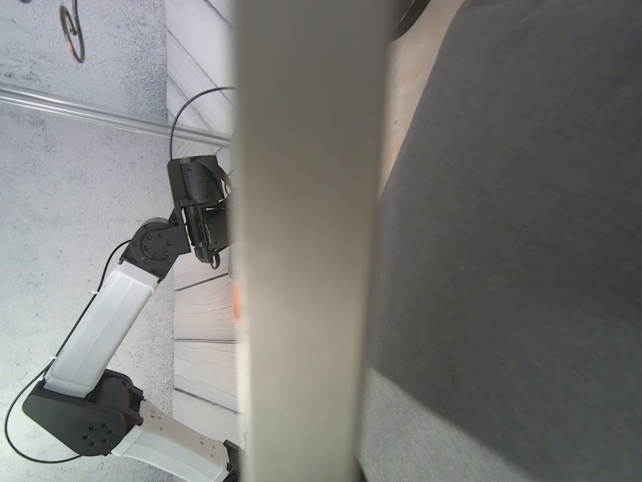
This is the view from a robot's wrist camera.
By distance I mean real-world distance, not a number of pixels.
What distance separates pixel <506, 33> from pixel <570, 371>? 16.5 cm.
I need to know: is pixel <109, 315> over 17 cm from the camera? Yes.
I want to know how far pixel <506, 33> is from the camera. 15.9 cm.
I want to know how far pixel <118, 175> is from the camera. 67.4 cm.
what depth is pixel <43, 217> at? 59.3 cm.
